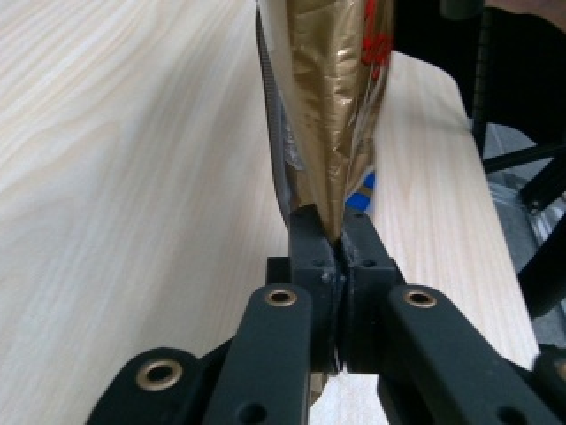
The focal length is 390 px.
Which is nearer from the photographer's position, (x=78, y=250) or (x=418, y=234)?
(x=78, y=250)

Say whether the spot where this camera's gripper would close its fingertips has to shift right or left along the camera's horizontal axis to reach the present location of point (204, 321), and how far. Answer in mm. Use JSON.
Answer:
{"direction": "left", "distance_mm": 43}

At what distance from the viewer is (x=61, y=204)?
16.7cm

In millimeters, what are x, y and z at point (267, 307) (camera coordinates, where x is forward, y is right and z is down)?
(69, -3, 17)

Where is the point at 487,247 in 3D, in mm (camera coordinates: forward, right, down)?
(222, 120, 20)

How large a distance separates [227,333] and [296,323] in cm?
9.3

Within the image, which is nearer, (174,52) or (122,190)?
(122,190)

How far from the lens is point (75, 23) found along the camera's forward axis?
0.827 ft

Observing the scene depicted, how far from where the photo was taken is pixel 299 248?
0.295ft

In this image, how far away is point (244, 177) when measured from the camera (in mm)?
205

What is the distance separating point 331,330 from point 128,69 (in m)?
0.22

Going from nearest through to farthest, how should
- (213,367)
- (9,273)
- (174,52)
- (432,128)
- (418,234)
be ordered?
(213,367) < (9,273) < (418,234) < (174,52) < (432,128)

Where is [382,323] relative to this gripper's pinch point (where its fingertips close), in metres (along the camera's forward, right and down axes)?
(-0.036, 0.008, 0.015)

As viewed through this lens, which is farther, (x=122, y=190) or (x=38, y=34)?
(x=38, y=34)

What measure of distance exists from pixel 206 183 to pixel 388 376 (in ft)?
0.47

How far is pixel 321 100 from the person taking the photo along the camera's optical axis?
8.6 cm

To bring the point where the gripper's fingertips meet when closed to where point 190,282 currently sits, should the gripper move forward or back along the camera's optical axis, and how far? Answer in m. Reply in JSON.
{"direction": "forward", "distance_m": 0.047}

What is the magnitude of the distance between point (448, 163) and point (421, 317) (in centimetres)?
22.4

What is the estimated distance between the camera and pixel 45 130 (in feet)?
0.62

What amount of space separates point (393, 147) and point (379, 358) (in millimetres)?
201

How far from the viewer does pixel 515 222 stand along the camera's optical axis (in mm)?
1293

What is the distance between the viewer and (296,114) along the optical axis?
0.293ft

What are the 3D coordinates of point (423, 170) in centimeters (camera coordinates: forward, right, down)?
(25.1, 9.3, -2.7)

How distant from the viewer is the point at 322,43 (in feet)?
0.26

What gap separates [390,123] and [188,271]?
0.19m

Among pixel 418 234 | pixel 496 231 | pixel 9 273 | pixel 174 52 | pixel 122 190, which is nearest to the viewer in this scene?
pixel 9 273

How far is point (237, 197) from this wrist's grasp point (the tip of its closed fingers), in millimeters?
91
